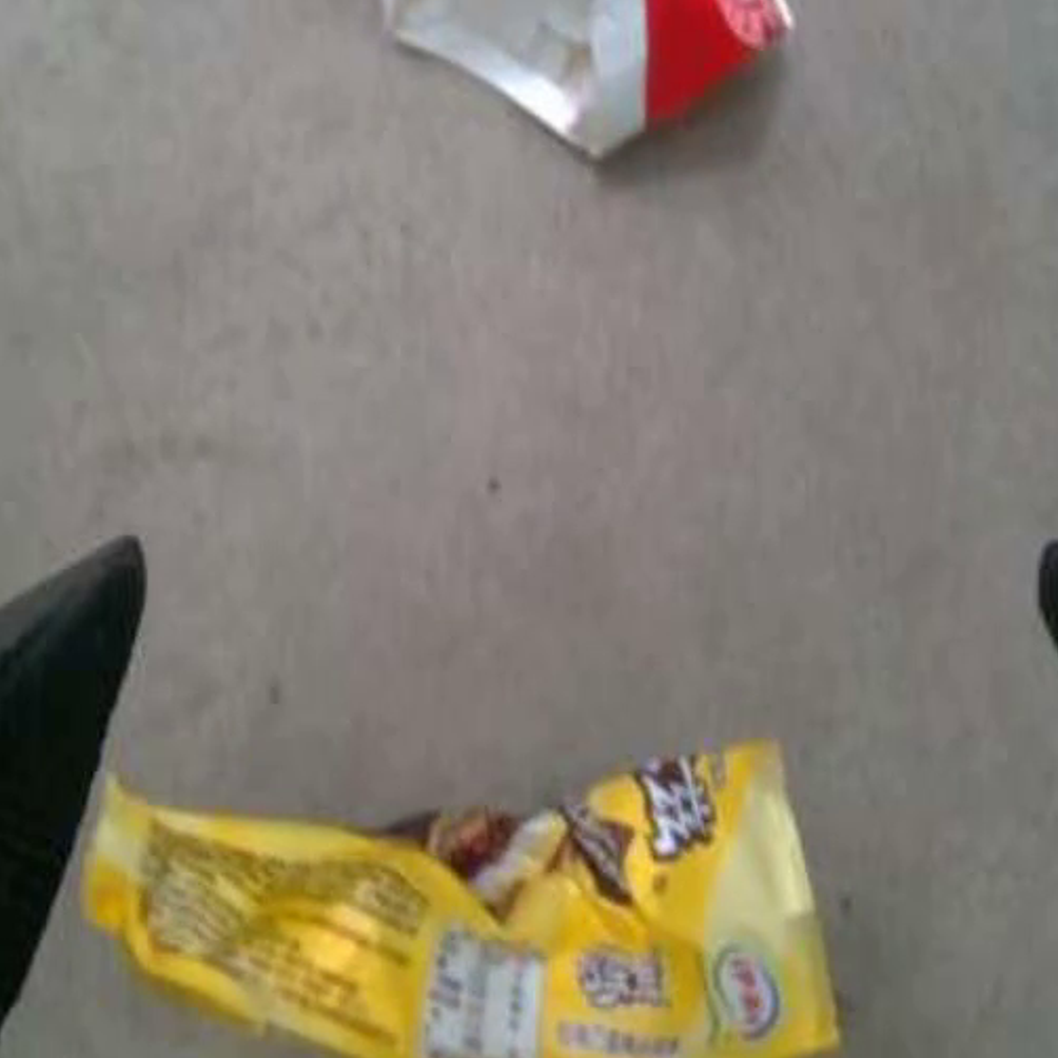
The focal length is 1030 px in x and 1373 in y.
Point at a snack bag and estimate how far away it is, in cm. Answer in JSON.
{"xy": [597, 966], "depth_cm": 26.5}
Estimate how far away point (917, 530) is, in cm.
34.2
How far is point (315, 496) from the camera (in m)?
0.311
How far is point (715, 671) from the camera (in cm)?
31.8
